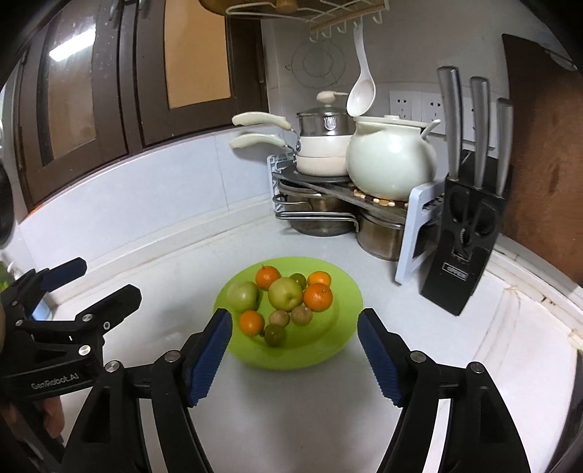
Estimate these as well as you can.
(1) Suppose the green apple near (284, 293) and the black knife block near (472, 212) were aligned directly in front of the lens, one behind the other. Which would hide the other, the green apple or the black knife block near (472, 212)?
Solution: the black knife block
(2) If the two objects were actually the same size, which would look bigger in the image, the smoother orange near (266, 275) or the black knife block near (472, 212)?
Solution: the black knife block
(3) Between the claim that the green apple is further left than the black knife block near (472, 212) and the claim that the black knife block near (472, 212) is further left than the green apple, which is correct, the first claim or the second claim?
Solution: the first claim
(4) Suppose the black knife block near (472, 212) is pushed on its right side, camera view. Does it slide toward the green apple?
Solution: yes
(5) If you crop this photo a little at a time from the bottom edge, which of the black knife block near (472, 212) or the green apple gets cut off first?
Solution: the green apple
